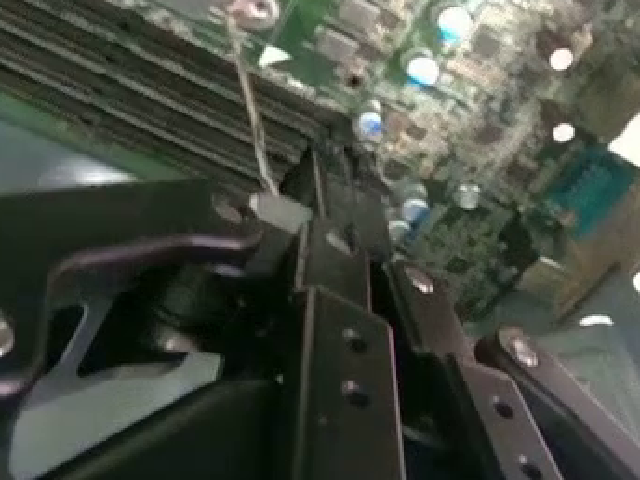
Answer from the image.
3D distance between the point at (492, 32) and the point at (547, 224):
6 cm.
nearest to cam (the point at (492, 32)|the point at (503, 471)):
The point at (503, 471).
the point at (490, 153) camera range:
22 cm.
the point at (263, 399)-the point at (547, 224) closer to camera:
The point at (263, 399).
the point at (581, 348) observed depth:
19 cm.
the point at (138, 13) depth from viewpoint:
19 cm.
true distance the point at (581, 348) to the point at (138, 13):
14 cm.
